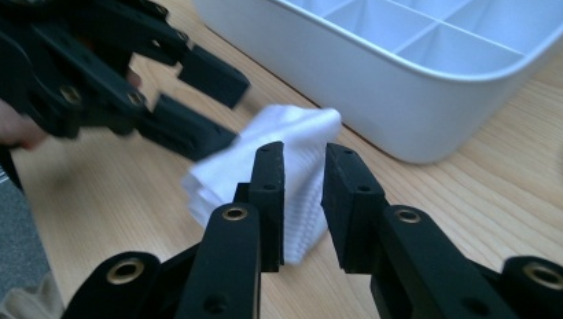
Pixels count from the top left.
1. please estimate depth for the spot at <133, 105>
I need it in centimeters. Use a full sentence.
The distance between the lens and the spot at <133, 105> is 12.4 cm.
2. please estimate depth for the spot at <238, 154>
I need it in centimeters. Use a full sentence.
The distance between the lens and the spot at <238, 154> is 12.9 cm.
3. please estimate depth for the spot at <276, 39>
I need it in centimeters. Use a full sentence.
The distance between the lens and the spot at <276, 39> is 22.4 cm.
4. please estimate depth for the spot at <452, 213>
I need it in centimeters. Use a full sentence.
The distance between the lens and the spot at <452, 213> is 18.2 cm.
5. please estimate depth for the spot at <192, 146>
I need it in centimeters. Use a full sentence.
The distance between the lens and the spot at <192, 146> is 13.6 cm.
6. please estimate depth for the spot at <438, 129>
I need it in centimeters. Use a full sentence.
The distance between the lens and the spot at <438, 129> is 16.9 cm.
